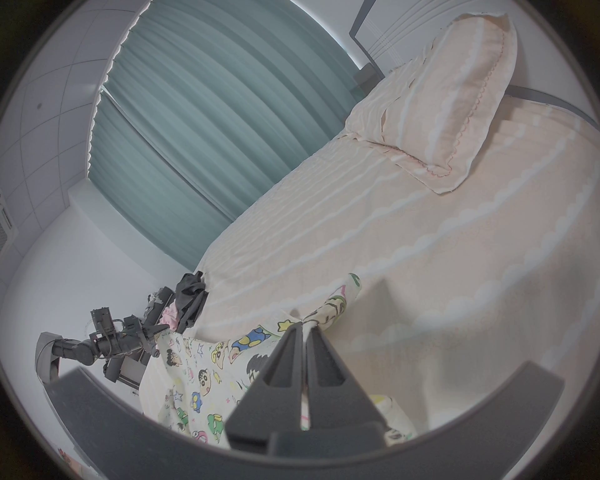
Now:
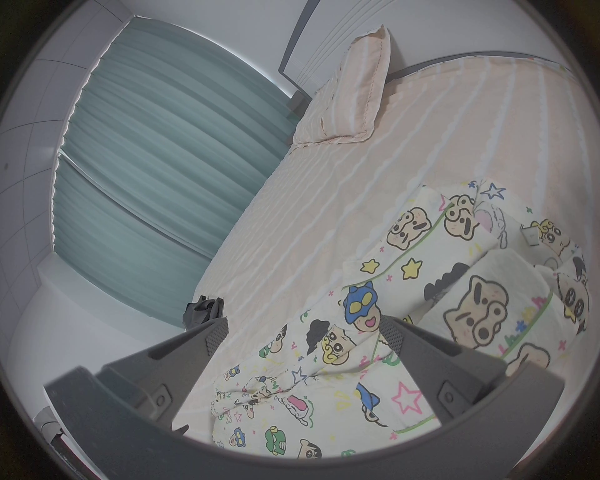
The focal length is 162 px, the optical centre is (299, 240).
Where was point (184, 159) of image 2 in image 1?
[224, 115]
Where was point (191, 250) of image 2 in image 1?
[216, 208]
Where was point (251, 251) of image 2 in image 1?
[245, 260]
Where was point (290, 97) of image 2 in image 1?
[359, 68]
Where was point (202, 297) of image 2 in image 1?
[199, 273]
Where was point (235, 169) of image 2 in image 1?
[276, 137]
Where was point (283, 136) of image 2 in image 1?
[341, 112]
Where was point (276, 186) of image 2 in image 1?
[306, 179]
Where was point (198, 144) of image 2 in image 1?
[241, 101]
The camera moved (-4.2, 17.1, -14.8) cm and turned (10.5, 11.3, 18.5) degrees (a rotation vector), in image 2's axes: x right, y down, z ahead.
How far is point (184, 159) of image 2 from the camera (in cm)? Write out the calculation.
Same point in image 1: (224, 115)
Lens distortion: too large to triangulate
Estimated depth: about 114.7 cm
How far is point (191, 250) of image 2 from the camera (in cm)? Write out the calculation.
Same point in image 1: (216, 208)
Lens distortion: too large to triangulate
Estimated depth: about 152.4 cm
